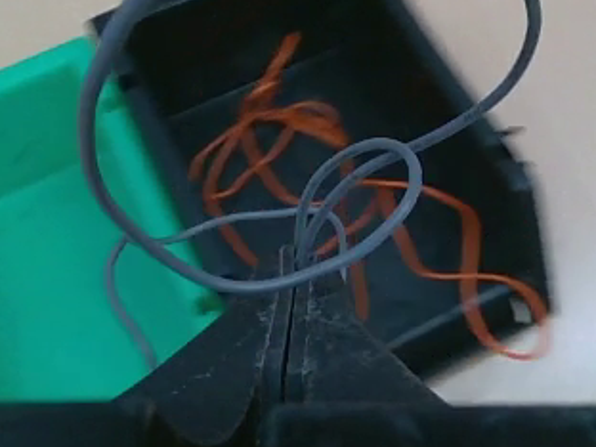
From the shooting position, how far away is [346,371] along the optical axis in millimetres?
87

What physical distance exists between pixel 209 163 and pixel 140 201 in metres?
0.080

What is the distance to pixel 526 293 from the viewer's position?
0.282 meters

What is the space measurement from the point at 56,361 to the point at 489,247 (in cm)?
19.0

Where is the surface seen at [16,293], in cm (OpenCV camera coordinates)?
(-12.4, 3.0, 33.7)

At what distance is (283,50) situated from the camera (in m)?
0.349

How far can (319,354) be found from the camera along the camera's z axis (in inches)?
3.64

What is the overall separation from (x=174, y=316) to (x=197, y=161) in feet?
0.232

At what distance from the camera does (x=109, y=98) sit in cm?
28.3

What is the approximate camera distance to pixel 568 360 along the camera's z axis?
12.56 inches

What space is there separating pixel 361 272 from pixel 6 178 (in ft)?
0.539

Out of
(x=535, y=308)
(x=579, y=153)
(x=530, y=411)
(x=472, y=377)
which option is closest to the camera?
(x=530, y=411)

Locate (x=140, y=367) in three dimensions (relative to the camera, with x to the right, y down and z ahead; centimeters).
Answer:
(-6.7, 6.1, 32.5)

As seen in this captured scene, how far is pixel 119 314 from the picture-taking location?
0.329 meters

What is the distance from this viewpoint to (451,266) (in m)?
0.332

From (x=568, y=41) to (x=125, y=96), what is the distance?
0.227 meters

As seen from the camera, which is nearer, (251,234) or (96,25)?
(96,25)

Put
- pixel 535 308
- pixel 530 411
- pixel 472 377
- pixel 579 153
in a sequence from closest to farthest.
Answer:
1. pixel 530 411
2. pixel 535 308
3. pixel 472 377
4. pixel 579 153

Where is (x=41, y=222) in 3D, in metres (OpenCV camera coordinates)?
(-0.118, -0.001, 0.348)

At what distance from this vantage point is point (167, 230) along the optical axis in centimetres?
26.4

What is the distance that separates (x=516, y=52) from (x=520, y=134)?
1.83 inches

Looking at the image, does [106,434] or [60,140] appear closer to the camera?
[106,434]

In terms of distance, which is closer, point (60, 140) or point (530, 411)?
point (530, 411)
